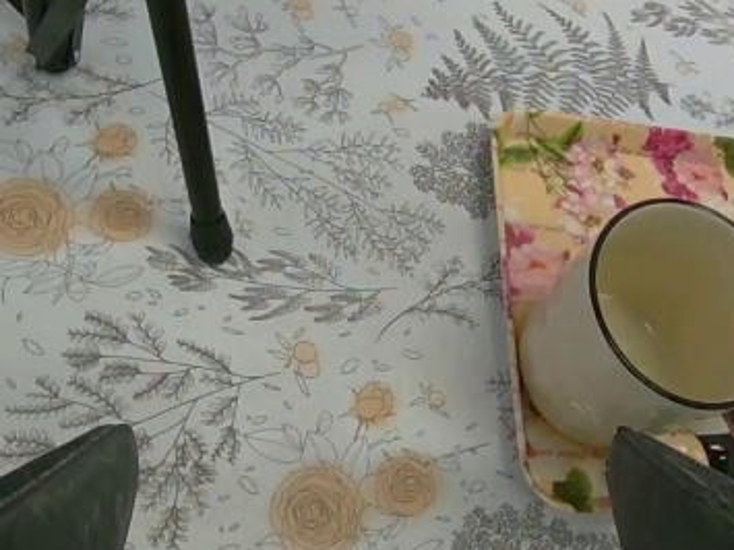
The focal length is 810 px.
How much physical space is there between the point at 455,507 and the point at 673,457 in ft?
0.79

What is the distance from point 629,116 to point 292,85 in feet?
0.64

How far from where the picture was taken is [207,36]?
0.43 m

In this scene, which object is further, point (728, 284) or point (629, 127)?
point (629, 127)

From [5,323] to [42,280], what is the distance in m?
0.03

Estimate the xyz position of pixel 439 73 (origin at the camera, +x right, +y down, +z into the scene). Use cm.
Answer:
(4.0, -11.0, 45.6)

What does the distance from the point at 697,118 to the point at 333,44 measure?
221 millimetres

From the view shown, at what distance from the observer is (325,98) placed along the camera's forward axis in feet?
1.41

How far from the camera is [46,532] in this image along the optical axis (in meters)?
0.11

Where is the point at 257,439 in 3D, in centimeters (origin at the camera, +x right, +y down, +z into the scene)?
(-4.7, 7.0, 34.3)

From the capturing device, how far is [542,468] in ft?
1.20

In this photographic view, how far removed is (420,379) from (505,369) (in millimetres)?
43

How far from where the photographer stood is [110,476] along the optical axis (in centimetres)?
13.3

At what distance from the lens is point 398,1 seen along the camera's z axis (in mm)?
472

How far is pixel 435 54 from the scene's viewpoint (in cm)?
46.1

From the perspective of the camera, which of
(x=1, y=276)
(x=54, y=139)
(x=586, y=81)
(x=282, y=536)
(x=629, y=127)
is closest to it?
(x=282, y=536)

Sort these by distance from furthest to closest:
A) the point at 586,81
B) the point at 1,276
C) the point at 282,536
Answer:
the point at 586,81 → the point at 1,276 → the point at 282,536

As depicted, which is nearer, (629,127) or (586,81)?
(629,127)

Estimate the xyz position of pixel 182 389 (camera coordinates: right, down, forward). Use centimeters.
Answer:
(-7.9, 4.9, 34.6)

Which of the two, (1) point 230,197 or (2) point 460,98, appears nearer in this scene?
(1) point 230,197

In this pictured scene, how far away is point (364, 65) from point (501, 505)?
241 mm

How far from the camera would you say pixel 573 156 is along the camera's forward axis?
44.8 centimetres

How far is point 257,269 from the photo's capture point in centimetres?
37.8
